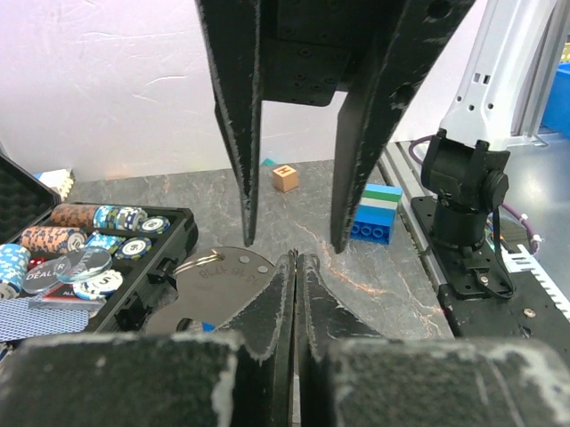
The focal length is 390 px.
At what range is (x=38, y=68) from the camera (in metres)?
0.668

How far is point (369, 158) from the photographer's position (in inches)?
6.23

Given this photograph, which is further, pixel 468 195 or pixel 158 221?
pixel 158 221

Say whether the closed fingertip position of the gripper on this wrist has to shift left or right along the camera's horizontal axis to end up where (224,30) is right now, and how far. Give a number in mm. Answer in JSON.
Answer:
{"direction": "left", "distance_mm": 24}

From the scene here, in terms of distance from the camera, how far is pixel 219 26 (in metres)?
0.126

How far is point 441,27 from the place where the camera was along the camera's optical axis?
125mm

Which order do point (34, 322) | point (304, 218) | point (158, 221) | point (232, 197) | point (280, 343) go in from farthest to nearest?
point (232, 197) → point (304, 218) → point (158, 221) → point (34, 322) → point (280, 343)

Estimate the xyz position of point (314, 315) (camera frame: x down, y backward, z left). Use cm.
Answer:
(2.4, -8.9, -0.7)

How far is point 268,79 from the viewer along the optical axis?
0.184 metres

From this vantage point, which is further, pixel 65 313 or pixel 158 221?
pixel 158 221

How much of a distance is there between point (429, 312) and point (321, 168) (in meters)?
0.357

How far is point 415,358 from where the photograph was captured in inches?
1.25

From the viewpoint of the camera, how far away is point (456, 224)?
17.87 inches

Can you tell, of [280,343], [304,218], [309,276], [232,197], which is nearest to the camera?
[280,343]

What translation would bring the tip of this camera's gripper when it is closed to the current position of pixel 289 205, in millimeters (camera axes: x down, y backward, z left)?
(-31, -460, -4)

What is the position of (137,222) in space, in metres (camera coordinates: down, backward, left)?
(0.012, -0.507, 0.190)

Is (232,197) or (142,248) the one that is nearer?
(142,248)

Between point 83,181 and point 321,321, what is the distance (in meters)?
0.762

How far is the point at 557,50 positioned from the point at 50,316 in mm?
843

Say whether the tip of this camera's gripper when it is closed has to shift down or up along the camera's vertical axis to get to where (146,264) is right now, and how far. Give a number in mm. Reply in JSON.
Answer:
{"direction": "down", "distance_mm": 38}

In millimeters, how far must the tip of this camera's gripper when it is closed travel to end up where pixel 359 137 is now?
56

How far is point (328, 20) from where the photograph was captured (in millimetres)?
145

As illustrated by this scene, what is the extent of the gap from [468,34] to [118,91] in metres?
0.616

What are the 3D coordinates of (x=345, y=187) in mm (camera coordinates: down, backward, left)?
(-11, -167, -26)

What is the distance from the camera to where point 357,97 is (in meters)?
0.160

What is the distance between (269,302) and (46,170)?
0.835 meters

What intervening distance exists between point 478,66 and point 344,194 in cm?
30.4
